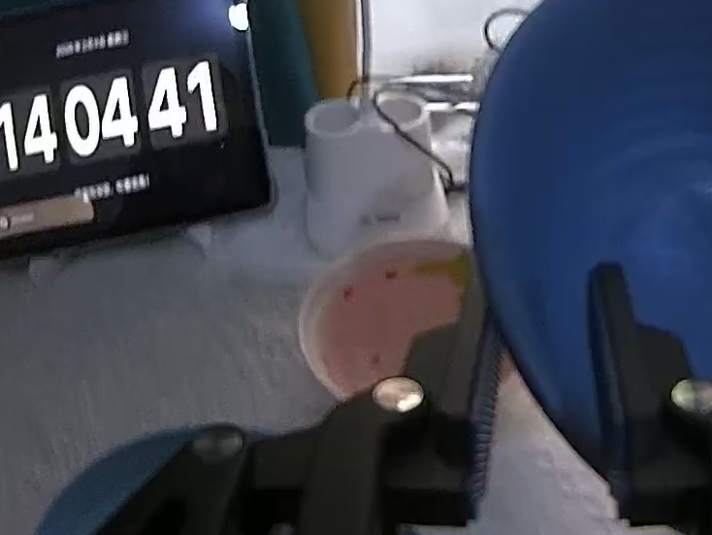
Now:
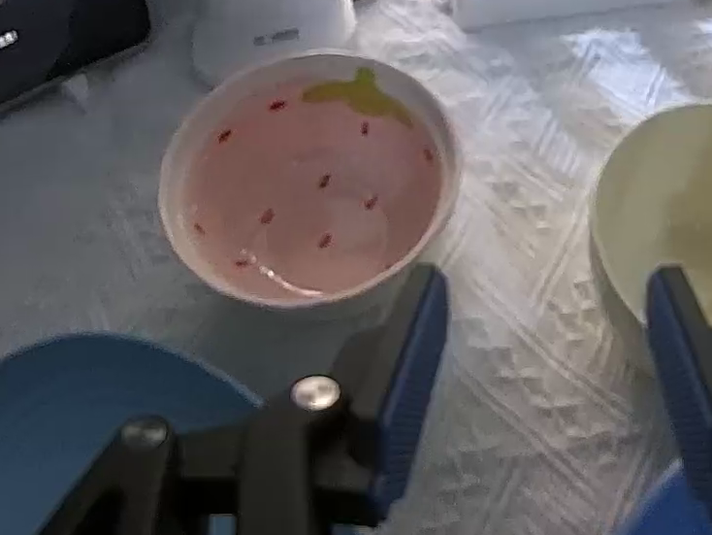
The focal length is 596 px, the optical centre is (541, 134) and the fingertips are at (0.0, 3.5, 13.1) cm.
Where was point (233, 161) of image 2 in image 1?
[355, 315]
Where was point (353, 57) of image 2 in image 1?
[450, 243]
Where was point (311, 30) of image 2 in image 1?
[411, 217]
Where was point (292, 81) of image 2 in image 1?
[403, 257]
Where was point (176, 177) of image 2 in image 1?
[314, 321]
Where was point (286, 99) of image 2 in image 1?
[398, 271]
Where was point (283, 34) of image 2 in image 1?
[386, 217]
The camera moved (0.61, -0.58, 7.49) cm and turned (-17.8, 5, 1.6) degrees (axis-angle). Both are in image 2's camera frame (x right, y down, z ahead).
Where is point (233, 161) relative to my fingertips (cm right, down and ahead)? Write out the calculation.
Match in image 1: (355, 315)
Lens distortion: too large to triangulate
Depth: about 23.3 cm
Right of the camera: about -13.3 cm
Down from the camera: about 1.2 cm
Offset = (right, down, depth) - fingertips = (-13.3, 1.2, 23.3) - (0.0, 3.5, 13.1) = (-13.3, -2.3, 10.2) cm
Between the fingers? no
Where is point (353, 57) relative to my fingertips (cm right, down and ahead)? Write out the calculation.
Match in image 1: (450, 243)
Lens distortion: too large to triangulate
Depth: about 24.9 cm
Right of the camera: about -8.2 cm
Down from the camera: about -3.3 cm
Offset = (right, down, depth) - fingertips = (-8.2, -3.3, 24.9) - (0.0, 3.5, 13.1) = (-8.2, -6.8, 11.8) cm
Between the fingers? no
